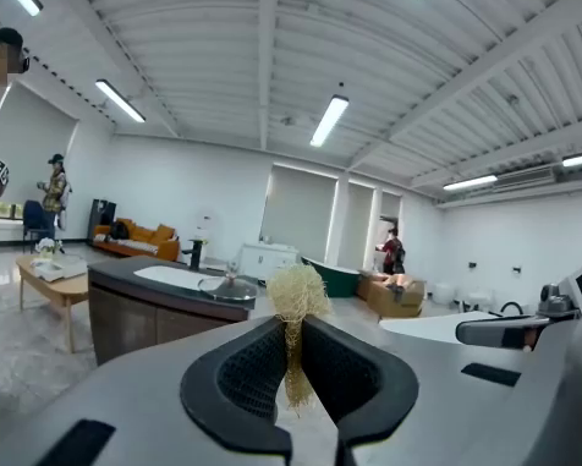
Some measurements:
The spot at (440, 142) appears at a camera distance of 2.326 m.
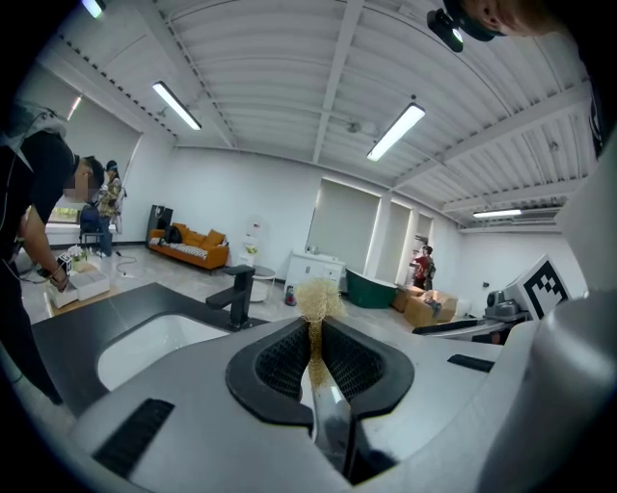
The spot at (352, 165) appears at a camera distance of 2.941 m.
